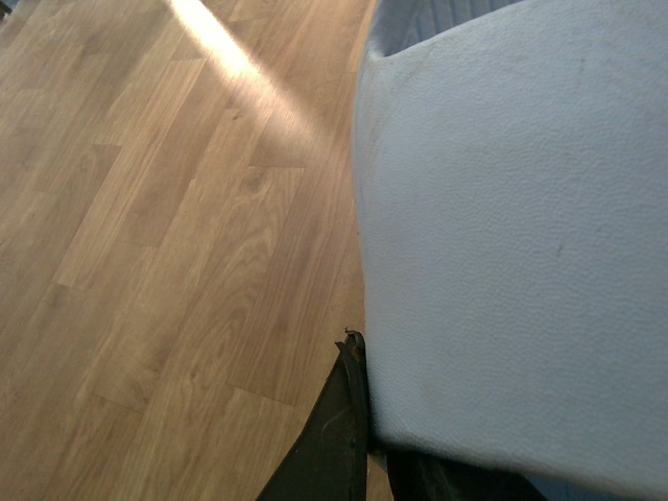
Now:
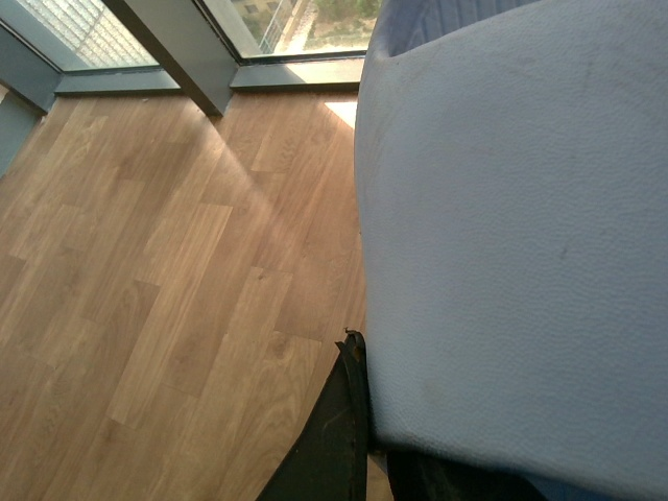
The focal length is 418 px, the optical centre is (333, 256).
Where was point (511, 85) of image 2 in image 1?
moved
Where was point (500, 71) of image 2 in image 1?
moved
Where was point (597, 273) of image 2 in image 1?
moved
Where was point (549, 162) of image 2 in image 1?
moved
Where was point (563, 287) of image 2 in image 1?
moved
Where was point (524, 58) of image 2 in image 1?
moved
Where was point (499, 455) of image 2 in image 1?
on the gripper
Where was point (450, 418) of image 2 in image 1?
on the gripper
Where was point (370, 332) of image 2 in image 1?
on the gripper
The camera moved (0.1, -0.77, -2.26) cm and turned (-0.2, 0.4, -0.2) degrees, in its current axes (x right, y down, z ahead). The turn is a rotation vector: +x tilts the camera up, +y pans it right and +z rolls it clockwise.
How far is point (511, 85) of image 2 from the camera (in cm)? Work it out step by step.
Match in image 1: it moved, so can't triangulate
Depth ≈ 6.8 cm
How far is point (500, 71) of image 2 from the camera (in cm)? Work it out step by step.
Match in image 1: it moved, so can't triangulate
Depth ≈ 6.9 cm
